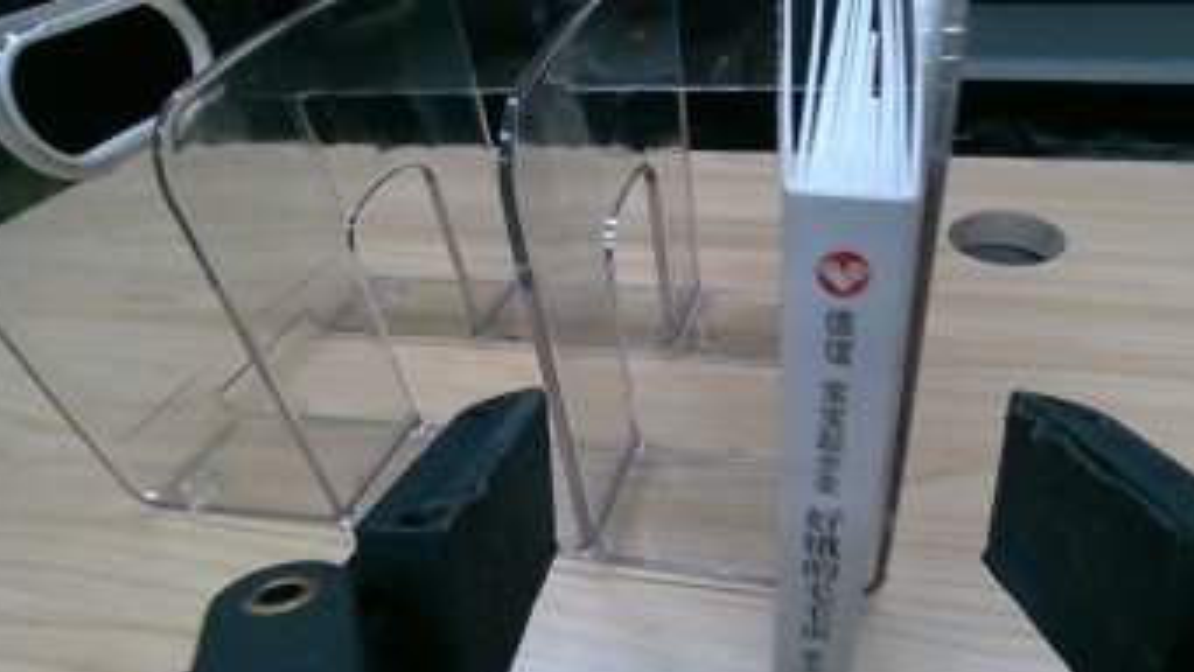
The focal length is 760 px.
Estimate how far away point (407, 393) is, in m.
0.258
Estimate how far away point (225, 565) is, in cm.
22.9
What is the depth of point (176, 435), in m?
0.257
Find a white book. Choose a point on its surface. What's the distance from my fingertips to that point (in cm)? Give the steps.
Where the fingertips would meet: at (773, 464), depth ~ 11.2 cm
White book: at (821, 537), depth ~ 13.4 cm
Forward = object depth - fingertip depth = 13.4 - 11.2 = 2.2 cm
Right of the fingertips ~ 1.0 cm
Down from the fingertips ~ 1.4 cm
Distance = sqrt(forward**2 + right**2 + down**2) = sqrt(2.2**2 + 1.0**2 + 1.4**2) = 2.8 cm
